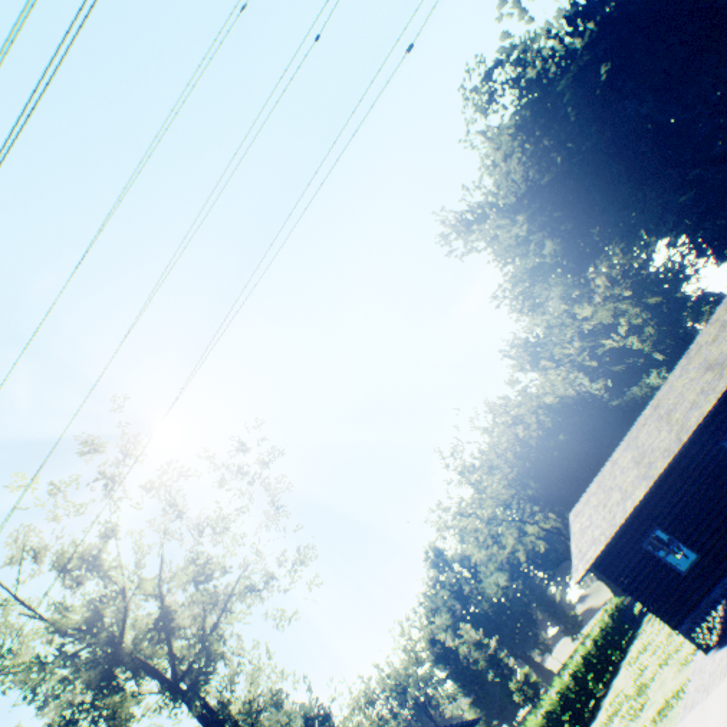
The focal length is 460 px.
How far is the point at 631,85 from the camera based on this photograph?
36.4 metres

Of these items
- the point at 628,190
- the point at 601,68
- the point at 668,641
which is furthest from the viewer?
the point at 628,190

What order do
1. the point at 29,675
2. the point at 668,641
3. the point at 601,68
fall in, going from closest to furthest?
the point at 29,675 → the point at 668,641 → the point at 601,68

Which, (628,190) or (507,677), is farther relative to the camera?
(507,677)

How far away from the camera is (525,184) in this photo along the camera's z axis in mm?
41727

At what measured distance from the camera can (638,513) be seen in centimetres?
1955

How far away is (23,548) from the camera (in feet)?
60.8

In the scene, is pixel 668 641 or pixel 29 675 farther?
pixel 668 641

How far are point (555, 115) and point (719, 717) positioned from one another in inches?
1559

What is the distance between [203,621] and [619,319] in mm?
42385

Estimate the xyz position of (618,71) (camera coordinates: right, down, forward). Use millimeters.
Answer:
(17135, -19863, 32666)

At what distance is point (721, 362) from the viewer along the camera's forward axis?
1841cm

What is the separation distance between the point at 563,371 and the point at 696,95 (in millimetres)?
31449

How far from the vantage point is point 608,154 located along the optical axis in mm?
35699

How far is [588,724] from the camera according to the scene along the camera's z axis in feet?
93.6

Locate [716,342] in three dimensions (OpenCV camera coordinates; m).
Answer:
(14.42, -0.86, 20.11)

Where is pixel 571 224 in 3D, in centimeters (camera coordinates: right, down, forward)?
(1651, -1117, 3839)

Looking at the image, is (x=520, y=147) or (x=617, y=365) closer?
(x=520, y=147)

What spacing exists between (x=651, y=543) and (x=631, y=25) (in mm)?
33133

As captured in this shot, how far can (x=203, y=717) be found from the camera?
18.7 meters

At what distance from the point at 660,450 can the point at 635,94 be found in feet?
91.9

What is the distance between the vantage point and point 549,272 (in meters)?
44.7

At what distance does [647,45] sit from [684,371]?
25.1 meters
